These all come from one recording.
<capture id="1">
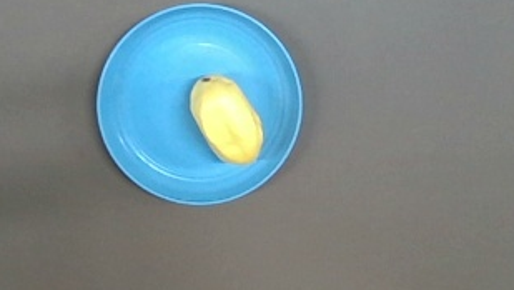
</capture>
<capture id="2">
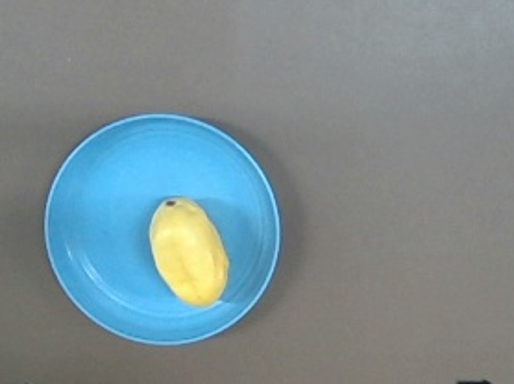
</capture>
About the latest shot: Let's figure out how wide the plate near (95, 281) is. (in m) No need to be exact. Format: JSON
{"estimate_m": 0.20}
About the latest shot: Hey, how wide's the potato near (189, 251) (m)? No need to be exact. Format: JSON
{"estimate_m": 0.06}
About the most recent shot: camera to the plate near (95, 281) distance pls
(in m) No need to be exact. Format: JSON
{"estimate_m": 0.62}
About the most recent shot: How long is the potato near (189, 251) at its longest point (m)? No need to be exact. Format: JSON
{"estimate_m": 0.09}
